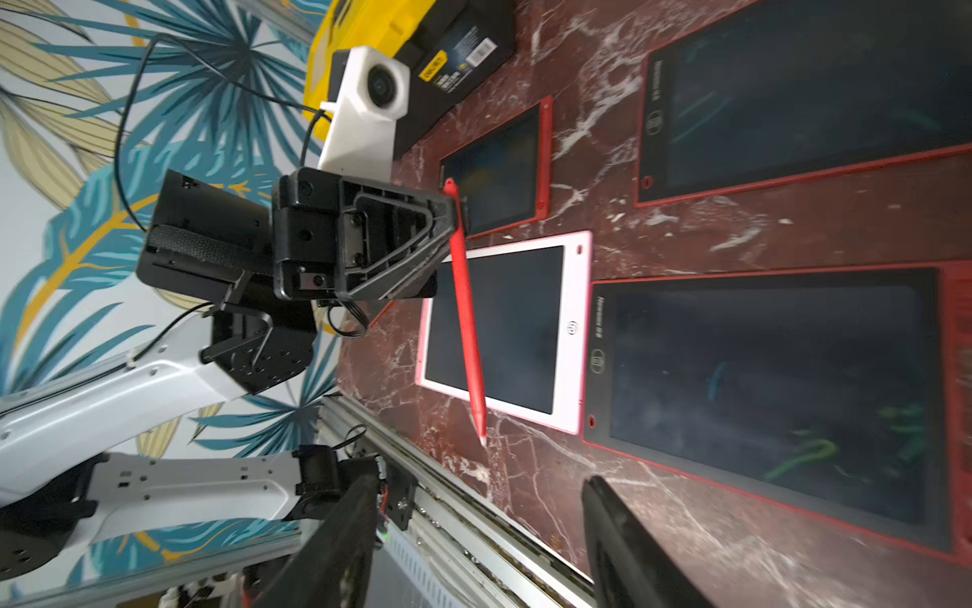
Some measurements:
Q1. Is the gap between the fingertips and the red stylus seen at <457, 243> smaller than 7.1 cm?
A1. No.

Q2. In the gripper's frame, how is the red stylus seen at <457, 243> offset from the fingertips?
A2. Left: 1.1 cm / up: 3.7 cm / forward: 9.3 cm.

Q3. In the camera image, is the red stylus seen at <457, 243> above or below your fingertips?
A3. Above.

